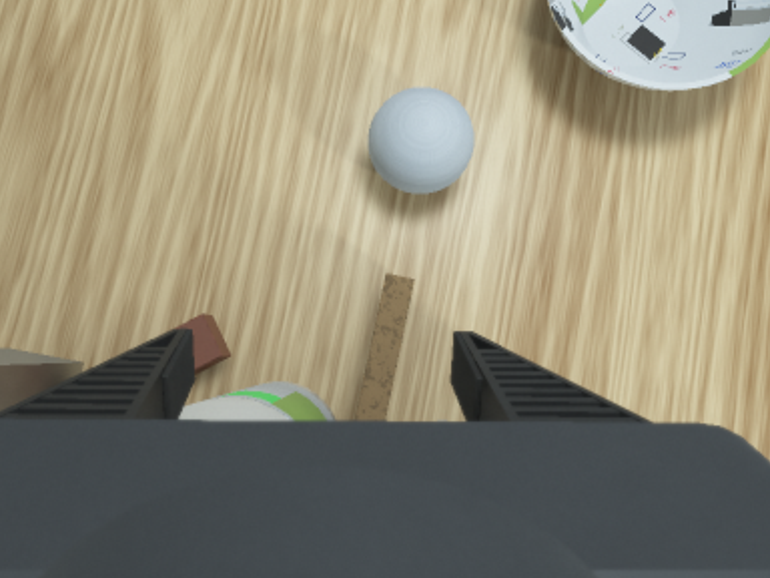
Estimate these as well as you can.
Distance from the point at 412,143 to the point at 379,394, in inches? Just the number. 4.9
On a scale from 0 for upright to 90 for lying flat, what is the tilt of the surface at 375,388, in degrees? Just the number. 90
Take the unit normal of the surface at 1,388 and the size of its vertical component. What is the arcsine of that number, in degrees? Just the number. 0
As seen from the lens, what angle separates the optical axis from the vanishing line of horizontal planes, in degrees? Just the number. 84
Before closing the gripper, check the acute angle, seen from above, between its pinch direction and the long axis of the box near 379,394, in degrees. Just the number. 78
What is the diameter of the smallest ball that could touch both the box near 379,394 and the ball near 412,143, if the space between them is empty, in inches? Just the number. 1.8
